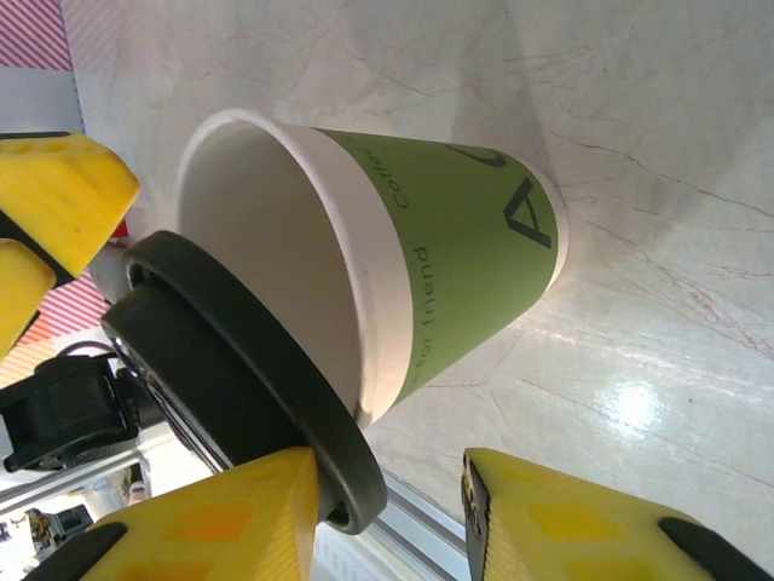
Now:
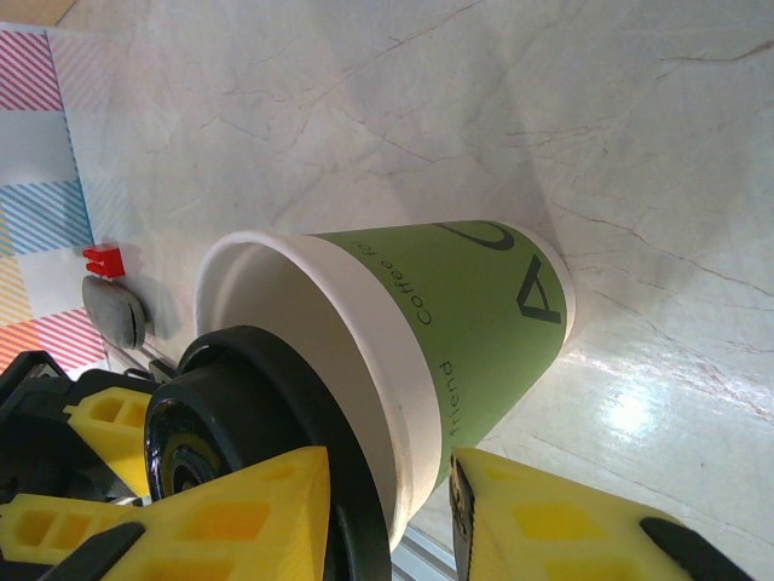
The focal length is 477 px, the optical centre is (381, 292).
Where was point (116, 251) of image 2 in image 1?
hidden
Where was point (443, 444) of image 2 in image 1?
[414, 333]
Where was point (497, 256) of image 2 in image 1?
[486, 168]
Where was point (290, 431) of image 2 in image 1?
moved
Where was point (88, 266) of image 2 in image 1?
hidden
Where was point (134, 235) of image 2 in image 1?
[139, 194]
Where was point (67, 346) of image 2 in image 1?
[70, 308]
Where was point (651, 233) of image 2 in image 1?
[648, 156]
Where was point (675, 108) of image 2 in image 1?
[679, 18]
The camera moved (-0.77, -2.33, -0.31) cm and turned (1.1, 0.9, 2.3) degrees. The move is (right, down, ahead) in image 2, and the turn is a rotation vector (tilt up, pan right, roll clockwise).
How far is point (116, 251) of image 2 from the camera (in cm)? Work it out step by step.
Same point in image 1: hidden, so can't triangulate
Depth by eye ≈ 53.6 cm
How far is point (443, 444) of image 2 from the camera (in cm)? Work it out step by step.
Same point in image 1: (414, 333)
Lens distortion: small
Corrected for the turn = (414, 333) rotated by (-1.1, -0.9, -2.3) degrees = (408, 341)
Shift in y = 341 − 444 = -103 px
Pixels from centre = 341 − 292 = 49 px
Depth = (focal length × move down − pixels from centre × move ahead) ÷ shift = (477 × (-2.33) − 49 × (-0.31)) ÷ (-103) = (-1111.41 − (-15.19)) ÷ (-103) = -1096.22 ÷ (-103) = 10.6 cm
